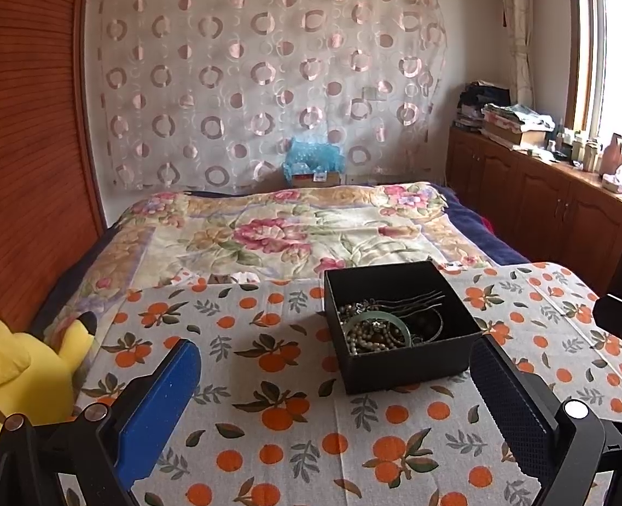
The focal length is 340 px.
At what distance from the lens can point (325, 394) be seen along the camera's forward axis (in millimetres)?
289

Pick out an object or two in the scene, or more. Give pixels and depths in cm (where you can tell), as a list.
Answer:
- cluttered wooden counter (610,196): 94.2 cm
- wooden wardrobe (9,120)
- green bangle (381,323)
- orange-print cloth (315,448): 24.1 cm
- yellow plush toy (9,399)
- black open box (438,361): 27.8 cm

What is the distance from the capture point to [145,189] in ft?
6.65

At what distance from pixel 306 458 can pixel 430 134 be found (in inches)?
89.17

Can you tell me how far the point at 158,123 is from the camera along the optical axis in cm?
184.2

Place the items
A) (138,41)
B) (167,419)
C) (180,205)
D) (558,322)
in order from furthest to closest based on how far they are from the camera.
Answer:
(138,41) → (180,205) → (558,322) → (167,419)

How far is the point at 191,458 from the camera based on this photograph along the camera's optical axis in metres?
0.23

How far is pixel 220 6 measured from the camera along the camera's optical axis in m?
1.56

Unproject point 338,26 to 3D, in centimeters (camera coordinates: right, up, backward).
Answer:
(14.6, 138.2, -171.5)

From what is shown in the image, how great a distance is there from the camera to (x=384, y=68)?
1.87 metres

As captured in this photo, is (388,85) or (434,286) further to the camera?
(388,85)

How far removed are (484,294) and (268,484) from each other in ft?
1.14

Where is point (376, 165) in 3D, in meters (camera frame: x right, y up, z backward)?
(0.431, 0.584, -2.173)

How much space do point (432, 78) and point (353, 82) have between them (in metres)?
0.55

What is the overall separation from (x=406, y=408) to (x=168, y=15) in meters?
2.22

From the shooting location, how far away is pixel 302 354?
0.33 m

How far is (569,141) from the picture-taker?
140.0cm

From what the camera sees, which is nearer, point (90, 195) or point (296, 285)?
point (296, 285)
